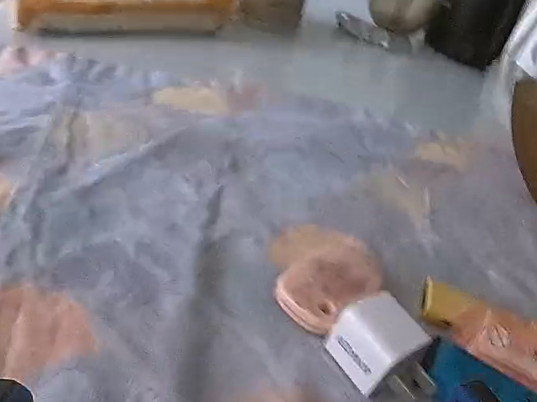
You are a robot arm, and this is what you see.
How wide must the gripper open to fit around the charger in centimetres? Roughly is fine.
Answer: 3
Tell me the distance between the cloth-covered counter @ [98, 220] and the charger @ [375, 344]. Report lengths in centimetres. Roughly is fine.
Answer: 13
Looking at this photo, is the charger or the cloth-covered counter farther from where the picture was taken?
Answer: cloth-covered counter
